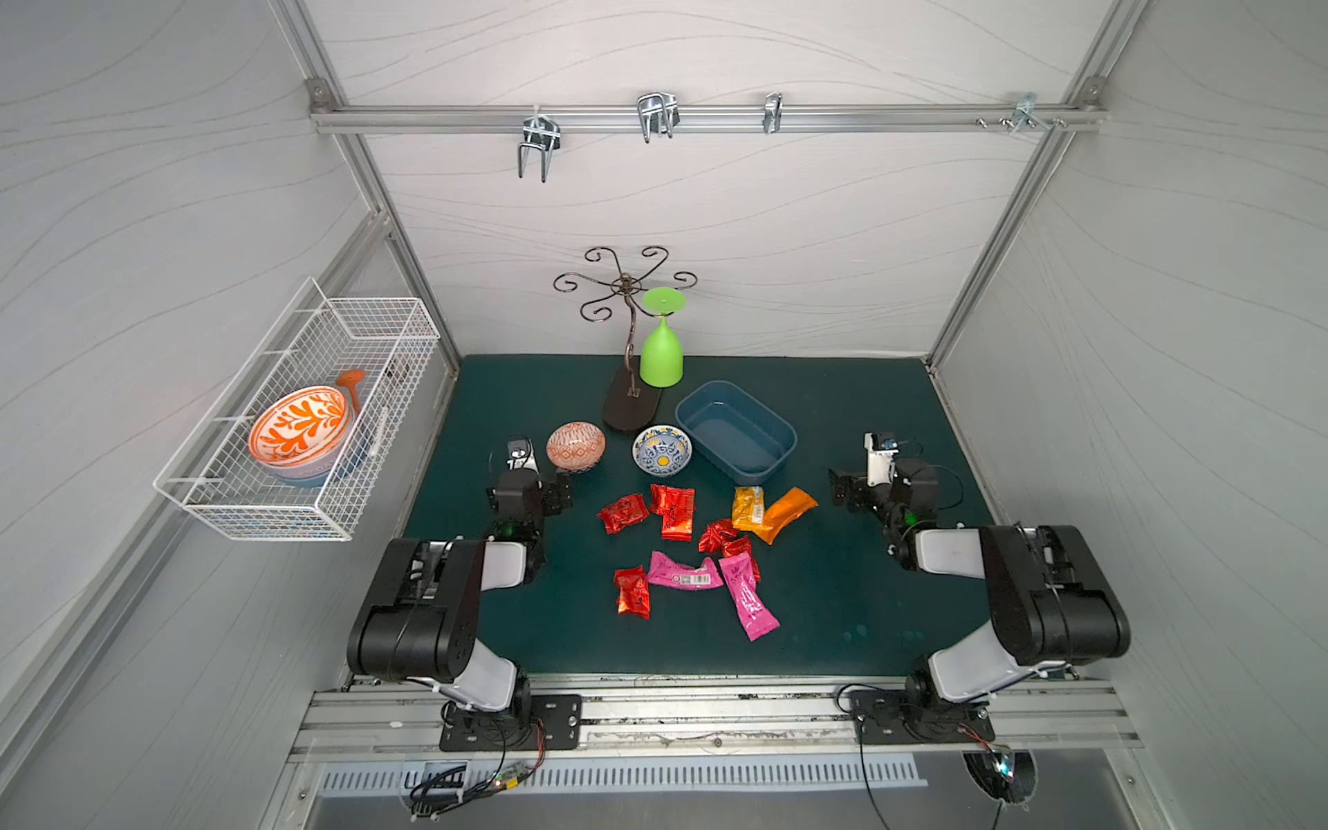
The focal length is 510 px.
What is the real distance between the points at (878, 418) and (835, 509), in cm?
33.5
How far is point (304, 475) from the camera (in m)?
0.603
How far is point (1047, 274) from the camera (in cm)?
91.4
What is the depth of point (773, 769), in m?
0.717
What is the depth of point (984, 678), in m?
0.566
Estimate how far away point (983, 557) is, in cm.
53.1
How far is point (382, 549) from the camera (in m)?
0.978
